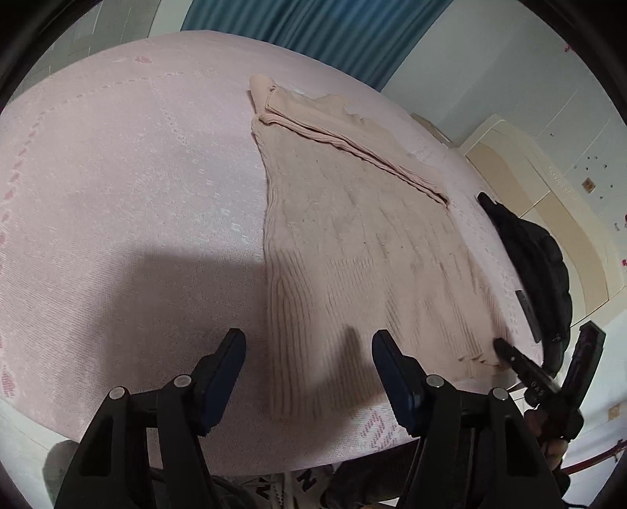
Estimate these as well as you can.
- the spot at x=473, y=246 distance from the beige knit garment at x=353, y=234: 33 centimeters
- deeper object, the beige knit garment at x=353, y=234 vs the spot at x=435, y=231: the spot at x=435, y=231
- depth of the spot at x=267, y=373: 11 centimeters
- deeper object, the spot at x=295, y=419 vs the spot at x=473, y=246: the spot at x=473, y=246
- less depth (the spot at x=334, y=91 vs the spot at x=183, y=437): the spot at x=183, y=437
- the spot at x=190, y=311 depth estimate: 11 centimeters
